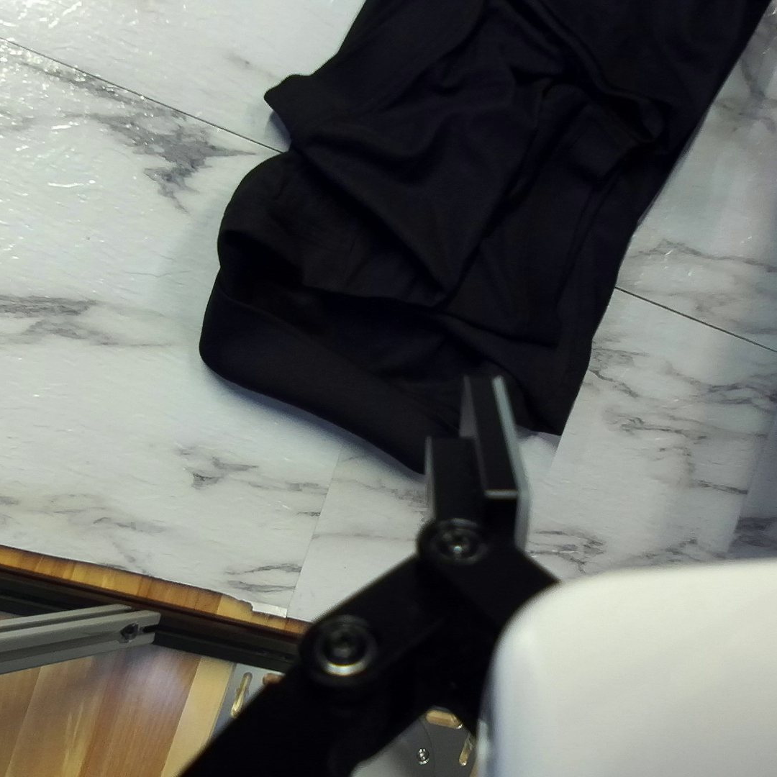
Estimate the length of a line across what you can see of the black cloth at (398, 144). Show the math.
Actual size: about 24.3 cm
Edge pixels: (277, 86), (624, 252)
Size in the image = sqrt((624 - 277)^2 + (252 - 86)^2) = 385 px
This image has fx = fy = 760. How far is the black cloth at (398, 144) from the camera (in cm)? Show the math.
Depth = focal length * actual size / size in the image = 760 * 24.3 / 385 = 48.0 cm
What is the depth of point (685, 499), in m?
0.558
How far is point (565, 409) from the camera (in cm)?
50.5
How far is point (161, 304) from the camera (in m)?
0.448
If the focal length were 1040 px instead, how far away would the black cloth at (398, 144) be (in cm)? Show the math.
Depth = focal length * actual size / size in the image = 1040 * 24.3 / 385 = 65.6 cm
